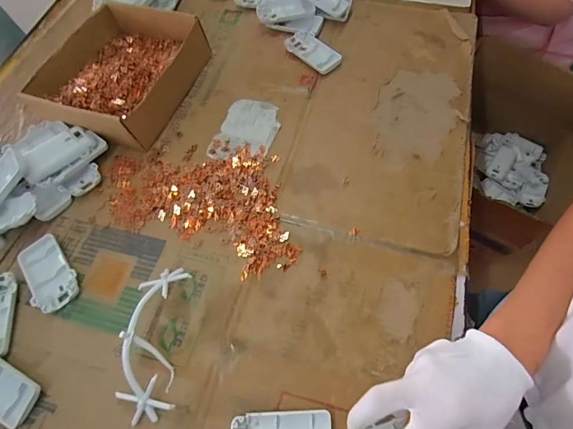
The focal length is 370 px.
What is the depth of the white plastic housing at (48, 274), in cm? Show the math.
Edges: (27, 246), (64, 307)
True size ≈ 8.5 cm
Size in the image = √((64 - 27)² + (307 - 246)²) = 71 px
Depth = focal length · true size / size in the image = 370 · 8.5 / 71 = 44.3 cm
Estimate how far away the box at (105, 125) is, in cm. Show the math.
Edges: (188, 14), (105, 139)
True size ≈ 22.6 cm
Size in the image = √((188 - 105)² + (139 - 14)²) = 150 px
Depth = focal length · true size / size in the image = 370 · 22.6 / 150 = 55.7 cm
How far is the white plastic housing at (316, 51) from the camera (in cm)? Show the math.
Edges: (290, 36), (336, 68)
True size ≈ 9.1 cm
Size in the image = √((336 - 290)² + (68 - 36)²) = 56 px
Depth = focal length · true size / size in the image = 370 · 9.1 / 56 = 60.1 cm
